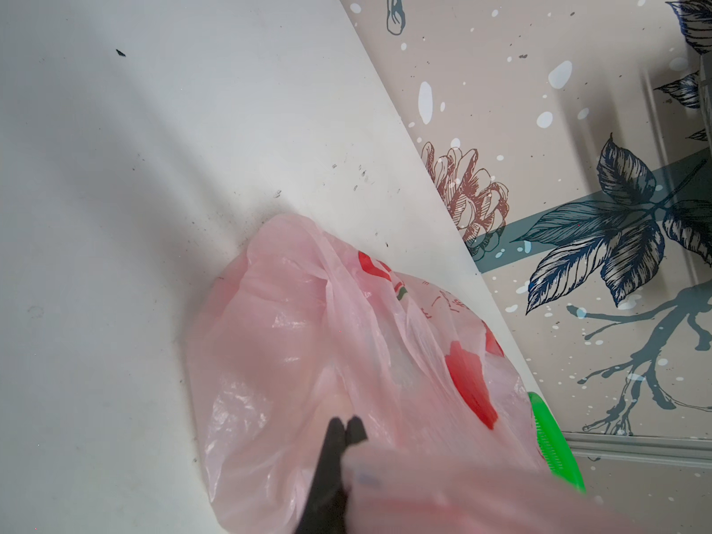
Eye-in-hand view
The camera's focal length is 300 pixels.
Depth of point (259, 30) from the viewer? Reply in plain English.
The camera sees point (259, 30) at a depth of 325 mm.

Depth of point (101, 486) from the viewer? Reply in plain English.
The camera sees point (101, 486) at a depth of 149 mm.

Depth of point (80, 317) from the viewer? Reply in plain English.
The camera sees point (80, 317) at a depth of 158 mm.

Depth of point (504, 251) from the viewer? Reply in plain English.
The camera sees point (504, 251) at a depth of 664 mm.

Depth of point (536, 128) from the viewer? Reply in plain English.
The camera sees point (536, 128) at a depth of 522 mm.

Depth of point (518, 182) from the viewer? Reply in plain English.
The camera sees point (518, 182) at a depth of 579 mm.

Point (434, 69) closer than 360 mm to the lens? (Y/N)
N

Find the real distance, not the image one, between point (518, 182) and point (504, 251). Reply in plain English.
Measured point to point, point (518, 182) and point (504, 251) are 146 mm apart.

